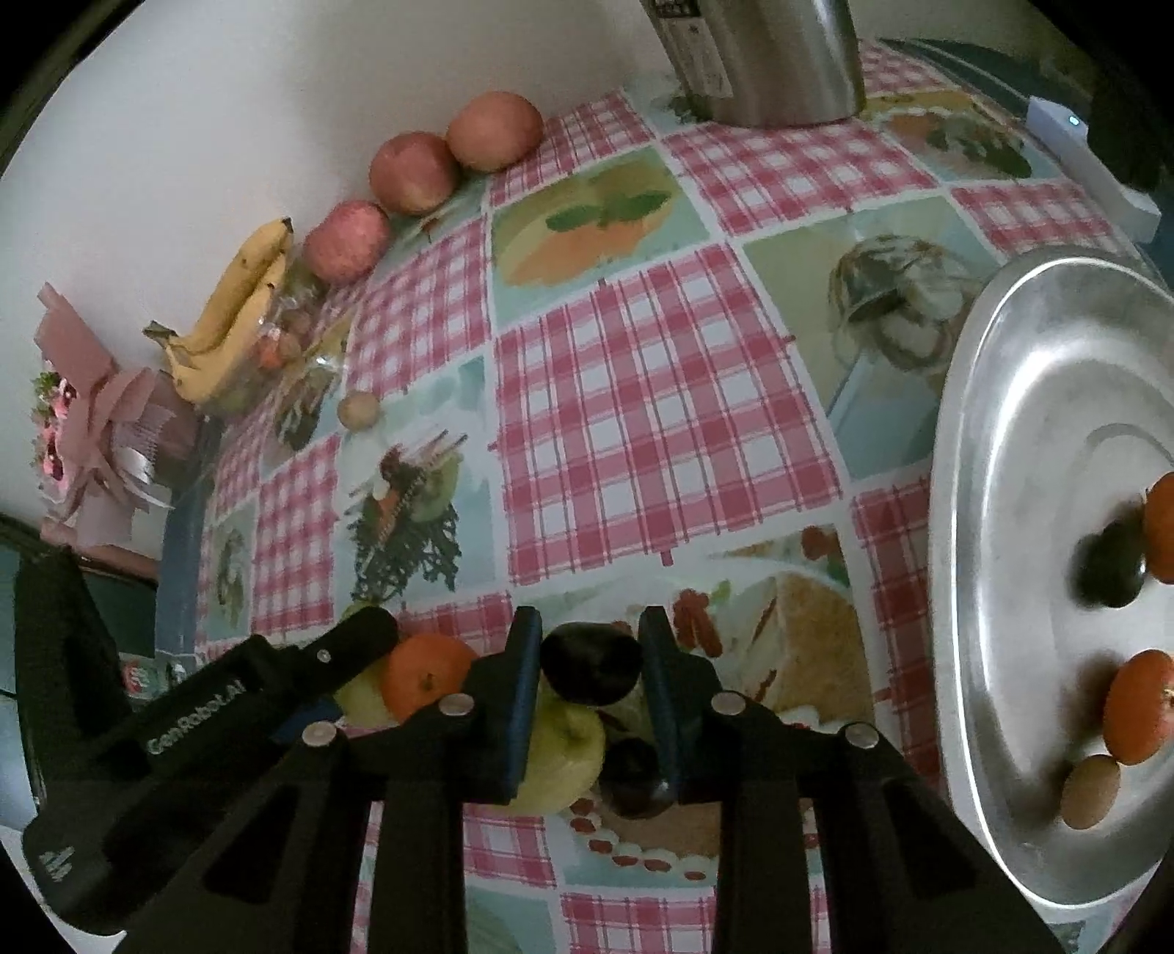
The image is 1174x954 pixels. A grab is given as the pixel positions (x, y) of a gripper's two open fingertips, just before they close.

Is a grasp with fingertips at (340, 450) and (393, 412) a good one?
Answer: No

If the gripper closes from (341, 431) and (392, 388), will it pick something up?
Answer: Yes

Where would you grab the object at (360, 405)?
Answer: [[335, 439], [399, 387]]

